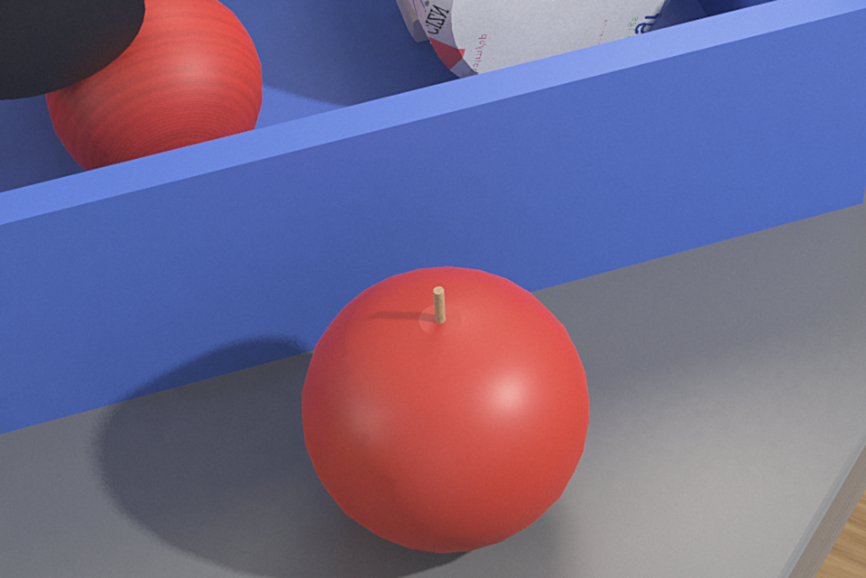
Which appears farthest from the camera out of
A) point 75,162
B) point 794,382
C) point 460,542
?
point 75,162

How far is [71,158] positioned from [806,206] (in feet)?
0.713

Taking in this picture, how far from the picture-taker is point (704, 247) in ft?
2.087

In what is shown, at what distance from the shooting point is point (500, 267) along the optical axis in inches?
24.25

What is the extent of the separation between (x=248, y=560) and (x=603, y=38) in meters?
0.191

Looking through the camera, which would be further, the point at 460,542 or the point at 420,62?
the point at 420,62

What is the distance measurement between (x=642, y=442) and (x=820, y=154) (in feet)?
0.332

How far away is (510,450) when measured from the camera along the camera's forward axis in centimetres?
52.5

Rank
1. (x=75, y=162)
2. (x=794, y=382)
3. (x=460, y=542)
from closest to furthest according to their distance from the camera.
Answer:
(x=460, y=542) < (x=794, y=382) < (x=75, y=162)

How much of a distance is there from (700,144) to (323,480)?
5.67 inches

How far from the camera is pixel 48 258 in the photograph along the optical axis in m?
0.560

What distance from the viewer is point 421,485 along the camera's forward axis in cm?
52.5

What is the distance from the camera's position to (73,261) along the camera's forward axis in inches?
22.20

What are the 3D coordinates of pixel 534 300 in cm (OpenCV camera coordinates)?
(2.5, 0.3, 55.1)

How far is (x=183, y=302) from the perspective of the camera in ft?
1.924

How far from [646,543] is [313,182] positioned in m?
0.125

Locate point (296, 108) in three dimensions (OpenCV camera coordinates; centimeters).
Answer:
(-4.2, -5.5, 67.9)

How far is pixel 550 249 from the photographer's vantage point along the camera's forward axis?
61.7cm

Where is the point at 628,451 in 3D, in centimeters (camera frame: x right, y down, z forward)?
(5.1, 4.3, 58.7)

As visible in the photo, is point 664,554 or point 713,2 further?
point 713,2

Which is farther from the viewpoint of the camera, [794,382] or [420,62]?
[420,62]

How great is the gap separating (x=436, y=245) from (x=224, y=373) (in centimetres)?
6.8

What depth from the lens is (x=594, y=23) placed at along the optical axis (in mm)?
647
